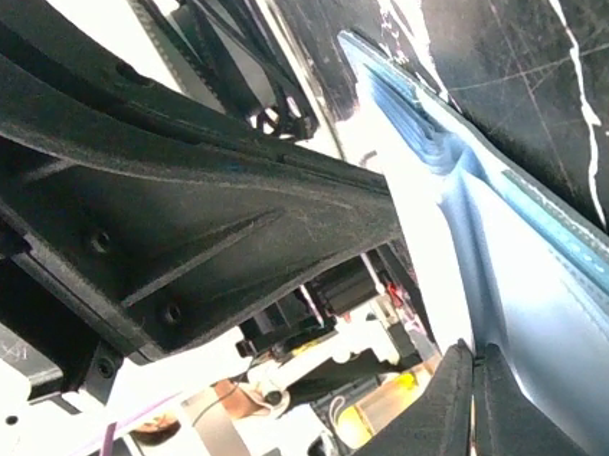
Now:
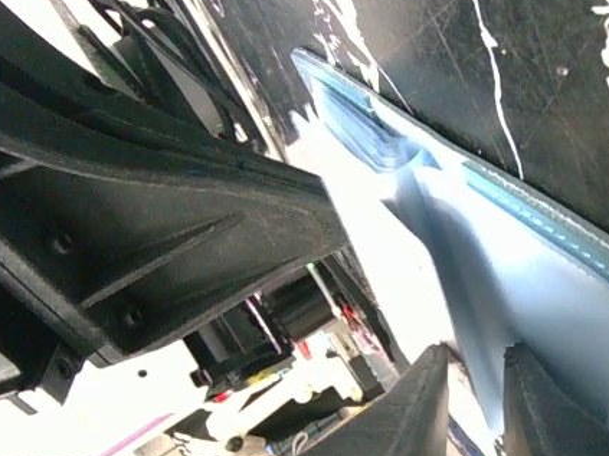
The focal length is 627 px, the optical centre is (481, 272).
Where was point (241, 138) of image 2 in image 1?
[293, 113]
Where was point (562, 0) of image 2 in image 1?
out of view
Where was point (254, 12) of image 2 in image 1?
[314, 3]
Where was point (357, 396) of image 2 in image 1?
[394, 360]
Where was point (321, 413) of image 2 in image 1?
[358, 377]
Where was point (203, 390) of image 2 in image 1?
[248, 360]
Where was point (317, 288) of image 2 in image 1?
[364, 266]
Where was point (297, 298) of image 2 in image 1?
[343, 272]
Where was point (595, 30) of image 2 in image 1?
out of view
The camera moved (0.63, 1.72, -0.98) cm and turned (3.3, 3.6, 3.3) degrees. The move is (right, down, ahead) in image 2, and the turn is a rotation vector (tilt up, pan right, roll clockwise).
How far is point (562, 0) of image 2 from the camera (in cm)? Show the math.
Match in image 1: out of view, so can't triangulate
Depth by eye ≈ 6.8 cm
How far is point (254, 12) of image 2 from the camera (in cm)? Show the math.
Match in image 1: (314, 3)
Lens distortion: small
Without the rotation = (314, 3) rotated by (-3.3, -3.6, -3.3) degrees = (261, 51)
Parallax in y = 51 - 12 = 39 px
Pixels from centre = 51 - 272 = -221 px
Depth = (focal length × move down - pixels from centre × move ahead) / parallax = (627 × 1.72 - (-221) × (-0.98)) / 39 = (1078.44 - 216.58) / 39 = 861.86 / 39 = 22.1 cm
